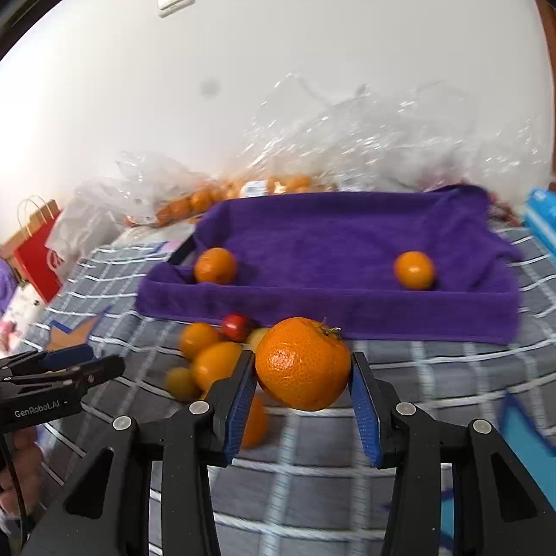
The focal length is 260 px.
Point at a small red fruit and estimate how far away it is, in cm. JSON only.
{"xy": [237, 327], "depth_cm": 18.7}
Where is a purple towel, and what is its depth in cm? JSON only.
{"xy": [313, 255], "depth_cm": 27.5}
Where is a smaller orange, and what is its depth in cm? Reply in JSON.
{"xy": [415, 271], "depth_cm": 19.9}
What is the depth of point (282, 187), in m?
0.383
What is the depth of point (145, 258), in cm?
33.7
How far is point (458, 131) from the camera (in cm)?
24.5
